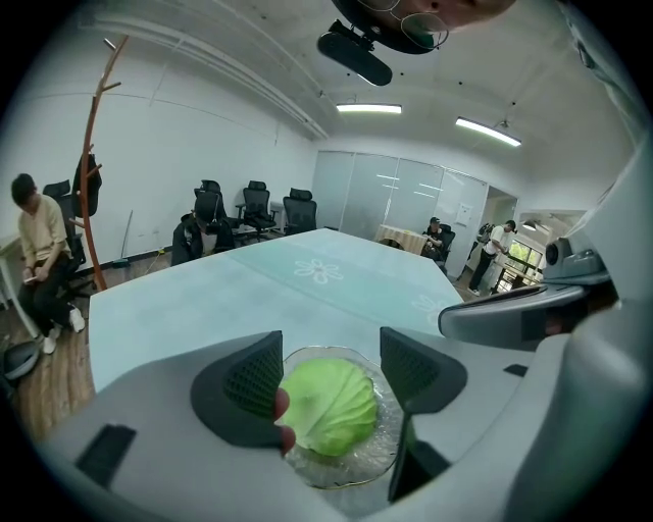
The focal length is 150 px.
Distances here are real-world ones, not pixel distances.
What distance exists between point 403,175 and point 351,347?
3683 millimetres

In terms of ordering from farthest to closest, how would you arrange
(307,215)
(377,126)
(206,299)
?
(377,126) → (307,215) → (206,299)

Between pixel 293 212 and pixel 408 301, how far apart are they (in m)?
1.783

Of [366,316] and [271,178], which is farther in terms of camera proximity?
[271,178]

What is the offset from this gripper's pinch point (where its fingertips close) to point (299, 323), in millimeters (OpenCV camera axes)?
(-60, 66, 153)

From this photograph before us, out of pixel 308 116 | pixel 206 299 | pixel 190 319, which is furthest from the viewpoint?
pixel 308 116

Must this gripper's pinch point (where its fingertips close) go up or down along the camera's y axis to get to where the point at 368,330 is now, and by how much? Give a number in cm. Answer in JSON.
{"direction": "down", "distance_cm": 8.6}

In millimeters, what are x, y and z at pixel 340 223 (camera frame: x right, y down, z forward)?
(299, -844, 3759)

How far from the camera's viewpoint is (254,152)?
223.2cm

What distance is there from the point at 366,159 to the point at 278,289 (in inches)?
148.37

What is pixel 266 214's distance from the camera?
2.458 m

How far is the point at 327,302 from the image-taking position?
0.337 meters

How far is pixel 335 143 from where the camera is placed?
3.296m

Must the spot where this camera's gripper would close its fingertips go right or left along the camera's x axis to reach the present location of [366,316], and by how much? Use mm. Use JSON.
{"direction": "right", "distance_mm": 74}

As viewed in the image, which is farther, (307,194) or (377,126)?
(377,126)

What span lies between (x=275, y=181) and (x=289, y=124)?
1.291 metres

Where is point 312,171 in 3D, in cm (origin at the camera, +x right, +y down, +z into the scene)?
(-40.3, -224.7, 371.2)

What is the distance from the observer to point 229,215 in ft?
7.441

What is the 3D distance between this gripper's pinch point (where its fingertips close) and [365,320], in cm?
21.5

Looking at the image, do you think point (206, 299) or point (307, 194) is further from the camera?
point (307, 194)

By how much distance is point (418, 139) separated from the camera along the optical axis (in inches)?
101.51

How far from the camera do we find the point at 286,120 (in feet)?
8.112

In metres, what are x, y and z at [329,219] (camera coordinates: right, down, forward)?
(0.022, -0.969, 3.846)

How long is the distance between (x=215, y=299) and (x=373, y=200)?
3580 mm

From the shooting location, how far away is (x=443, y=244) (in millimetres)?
2644

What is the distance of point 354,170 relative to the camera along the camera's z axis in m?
3.312

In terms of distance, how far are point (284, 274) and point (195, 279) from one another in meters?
0.224
